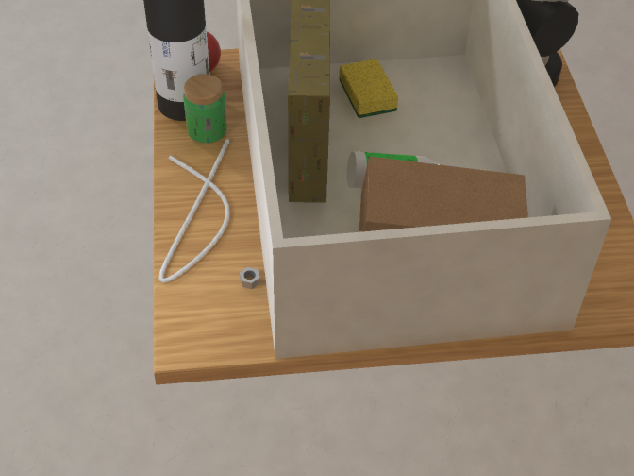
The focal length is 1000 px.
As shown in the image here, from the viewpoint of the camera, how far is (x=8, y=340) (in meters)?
2.32

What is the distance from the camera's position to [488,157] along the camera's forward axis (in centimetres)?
155.1

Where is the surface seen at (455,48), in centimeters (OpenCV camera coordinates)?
(23.6, -32.3, 170.5)

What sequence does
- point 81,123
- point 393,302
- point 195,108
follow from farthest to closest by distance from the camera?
point 81,123 → point 195,108 → point 393,302

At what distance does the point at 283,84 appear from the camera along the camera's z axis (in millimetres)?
1658

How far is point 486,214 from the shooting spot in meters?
1.28

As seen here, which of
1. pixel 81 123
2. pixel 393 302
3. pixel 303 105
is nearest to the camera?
pixel 393 302

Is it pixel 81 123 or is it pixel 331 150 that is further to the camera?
pixel 81 123

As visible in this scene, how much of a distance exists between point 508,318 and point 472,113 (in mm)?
442

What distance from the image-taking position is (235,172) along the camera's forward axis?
5.000 feet

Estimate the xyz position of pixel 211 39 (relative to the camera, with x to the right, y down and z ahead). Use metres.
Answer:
(-0.172, -0.325, 1.637)

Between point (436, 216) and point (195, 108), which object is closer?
point (436, 216)

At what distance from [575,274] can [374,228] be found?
0.26 meters

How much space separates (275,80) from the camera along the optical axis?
166.4 cm

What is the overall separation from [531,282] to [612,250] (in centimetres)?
24.6

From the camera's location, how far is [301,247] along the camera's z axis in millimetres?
1140

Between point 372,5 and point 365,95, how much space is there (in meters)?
0.15

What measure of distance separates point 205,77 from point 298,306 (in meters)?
0.47

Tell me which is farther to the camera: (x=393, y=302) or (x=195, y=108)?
(x=195, y=108)

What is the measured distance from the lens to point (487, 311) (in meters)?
1.28

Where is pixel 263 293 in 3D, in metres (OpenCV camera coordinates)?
(-0.073, 0.076, 1.370)

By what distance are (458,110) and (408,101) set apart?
84 millimetres

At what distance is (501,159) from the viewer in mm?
1549
